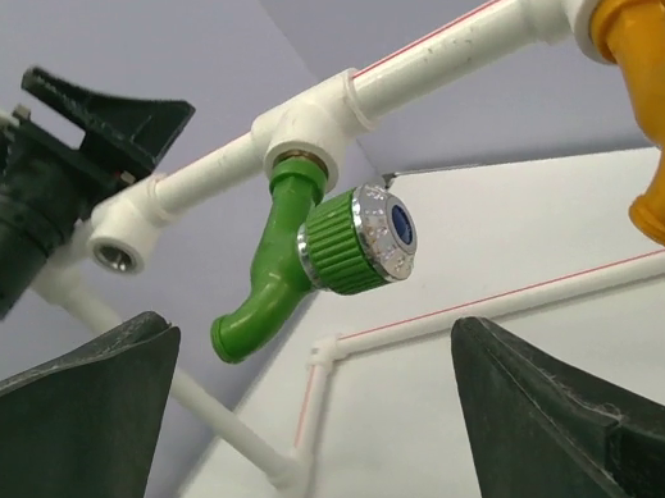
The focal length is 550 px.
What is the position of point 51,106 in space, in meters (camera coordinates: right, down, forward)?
(-0.188, -0.095, 0.366)

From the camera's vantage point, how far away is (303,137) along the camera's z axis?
0.854ft

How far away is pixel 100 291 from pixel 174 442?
9.27 inches

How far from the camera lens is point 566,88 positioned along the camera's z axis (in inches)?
27.44

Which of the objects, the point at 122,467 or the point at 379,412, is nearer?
the point at 122,467

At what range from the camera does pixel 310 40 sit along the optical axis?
873 mm

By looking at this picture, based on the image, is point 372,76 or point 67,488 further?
point 372,76

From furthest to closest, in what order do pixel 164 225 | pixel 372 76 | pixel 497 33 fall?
pixel 164 225, pixel 372 76, pixel 497 33

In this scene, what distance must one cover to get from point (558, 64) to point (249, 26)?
17.76 inches

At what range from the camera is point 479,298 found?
0.667 m

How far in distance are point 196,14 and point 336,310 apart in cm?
47.0

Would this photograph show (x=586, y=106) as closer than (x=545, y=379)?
No

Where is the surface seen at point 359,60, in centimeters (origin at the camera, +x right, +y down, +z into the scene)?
(4.1, -28.8, 84.8)

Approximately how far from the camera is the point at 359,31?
2.639 feet

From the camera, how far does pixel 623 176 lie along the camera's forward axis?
67.1 cm

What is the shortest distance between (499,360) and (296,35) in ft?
2.804

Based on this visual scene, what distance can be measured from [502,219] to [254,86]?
0.423 m

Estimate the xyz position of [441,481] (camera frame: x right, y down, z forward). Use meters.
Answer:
(0.103, 0.222, 0.524)

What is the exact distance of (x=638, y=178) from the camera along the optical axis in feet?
2.147

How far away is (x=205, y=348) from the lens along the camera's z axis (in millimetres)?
804

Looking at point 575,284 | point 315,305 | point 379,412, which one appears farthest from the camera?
point 315,305

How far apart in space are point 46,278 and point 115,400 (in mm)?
353

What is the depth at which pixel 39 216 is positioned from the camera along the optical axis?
357mm
